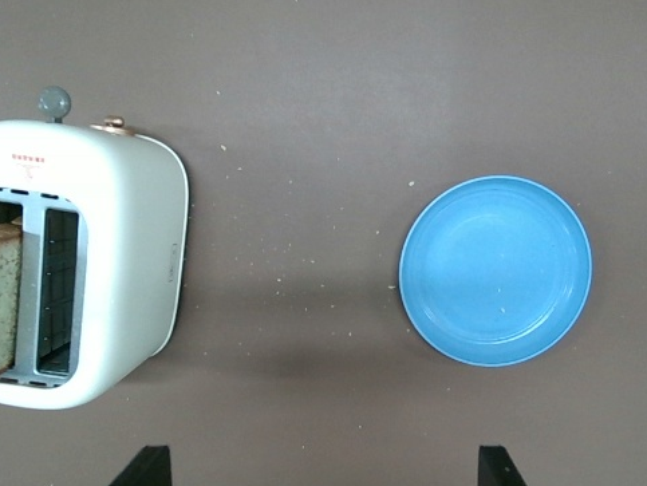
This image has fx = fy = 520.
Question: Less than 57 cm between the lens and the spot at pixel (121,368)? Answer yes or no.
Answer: Yes.

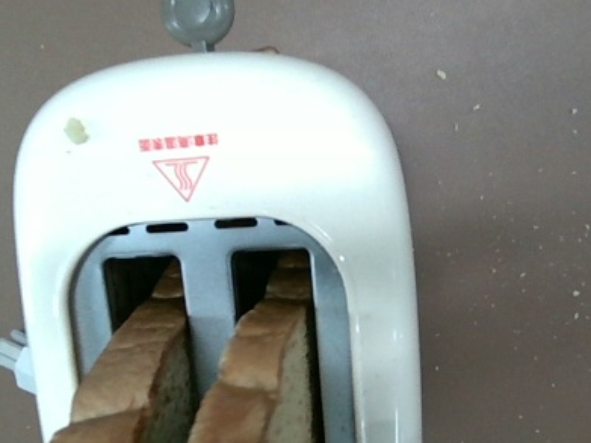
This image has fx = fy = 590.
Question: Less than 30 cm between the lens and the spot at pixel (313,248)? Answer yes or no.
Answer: Yes.

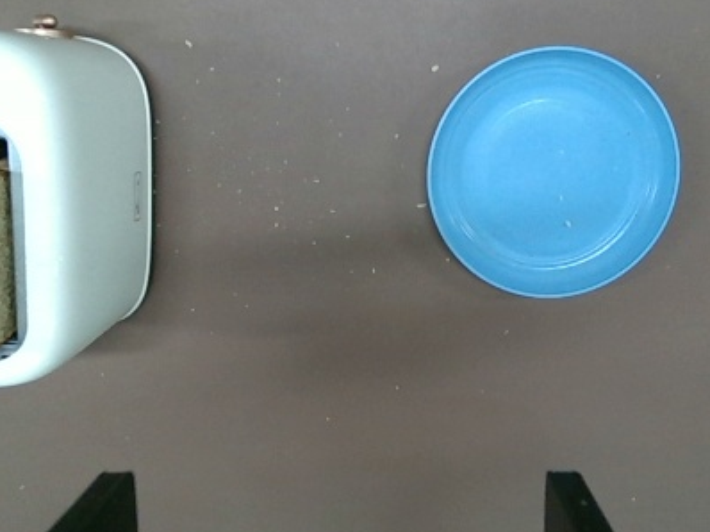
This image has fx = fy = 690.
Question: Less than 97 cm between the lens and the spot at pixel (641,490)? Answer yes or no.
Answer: Yes.

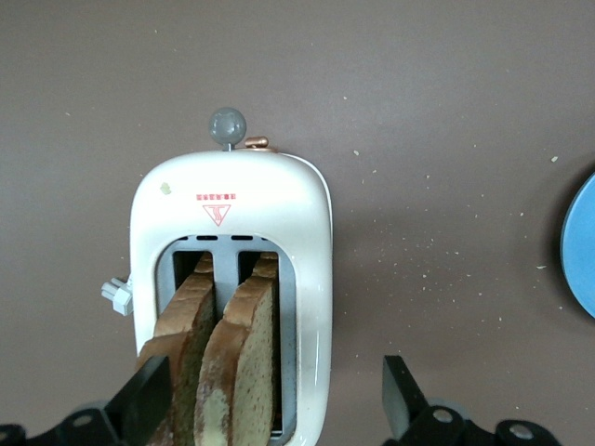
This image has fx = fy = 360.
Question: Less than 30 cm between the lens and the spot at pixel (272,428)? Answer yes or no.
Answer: Yes.

